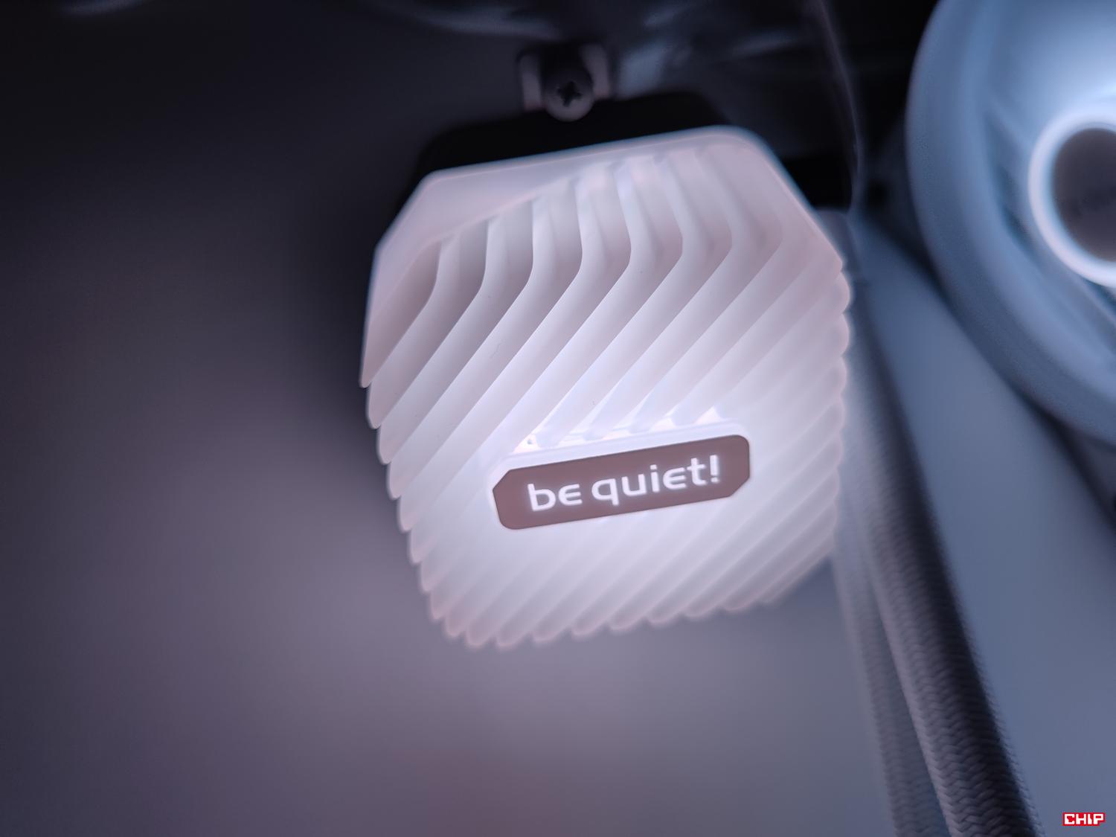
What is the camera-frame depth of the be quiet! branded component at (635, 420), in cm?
14.3
